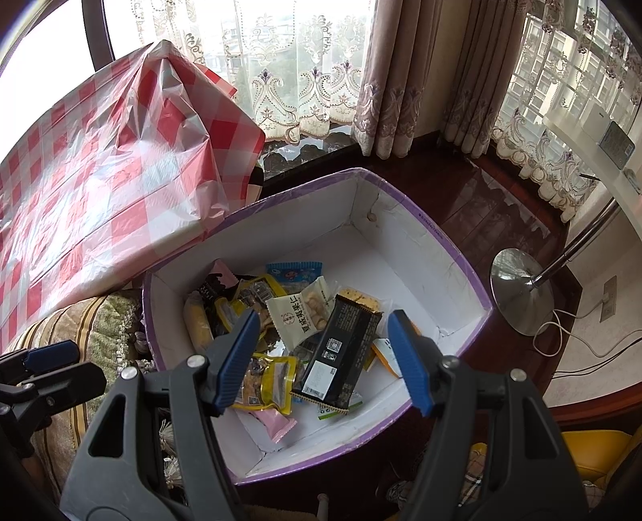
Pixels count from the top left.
the snacks seen at [285, 334] compared to the point at [443, 73], nearer	snacks seen at [285, 334]
distance camera to the curtains seen at [393, 80] (meters)	0.768
closest to lens, the point at [435, 230] or the point at [384, 168]	point at [435, 230]
nearer the camera, the point at [505, 167] or the point at [169, 153]	point at [169, 153]
